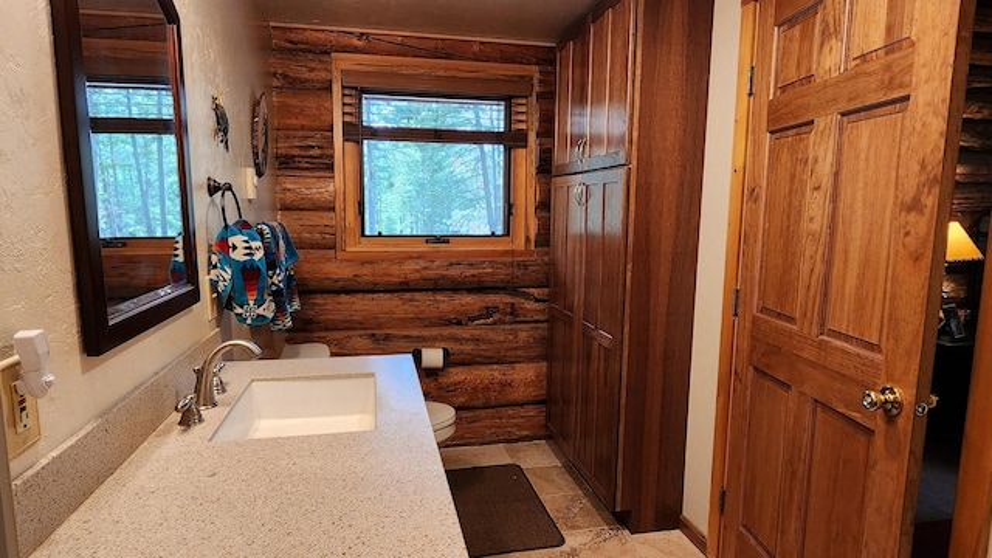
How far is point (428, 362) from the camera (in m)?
3.020
